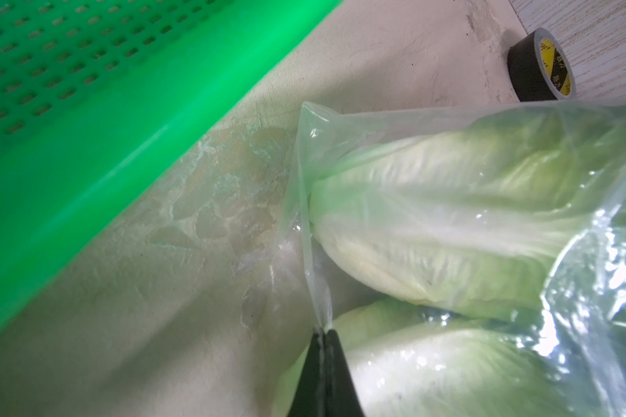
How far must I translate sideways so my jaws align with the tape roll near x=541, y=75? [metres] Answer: 0.266 right
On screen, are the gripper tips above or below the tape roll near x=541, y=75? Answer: below
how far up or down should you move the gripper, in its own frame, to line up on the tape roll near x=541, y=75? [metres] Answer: 0.090 up
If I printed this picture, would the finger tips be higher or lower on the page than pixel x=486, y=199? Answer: lower
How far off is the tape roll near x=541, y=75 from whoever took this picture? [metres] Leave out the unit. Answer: 0.293
